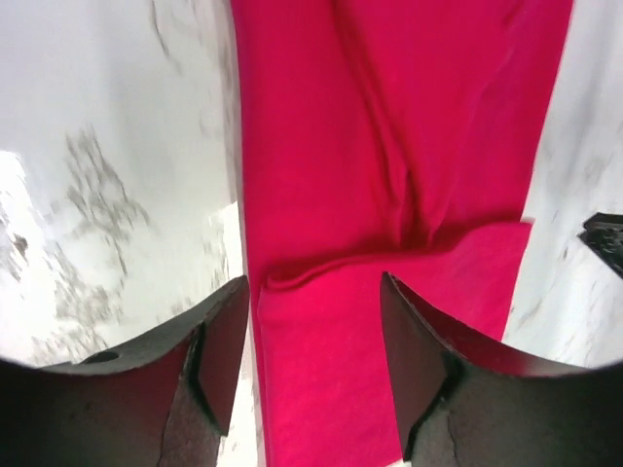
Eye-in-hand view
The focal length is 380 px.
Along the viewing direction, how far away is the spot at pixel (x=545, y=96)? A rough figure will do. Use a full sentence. The distance from the camera to the spot at pixel (x=545, y=96) is 0.28 metres.
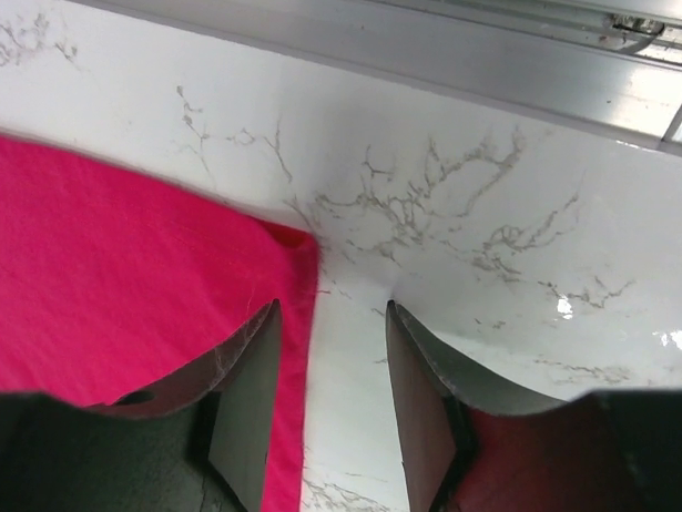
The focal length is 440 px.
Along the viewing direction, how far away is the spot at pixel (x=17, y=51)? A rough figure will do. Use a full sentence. The distance from the camera to the spot at pixel (x=17, y=51) is 0.18 metres.
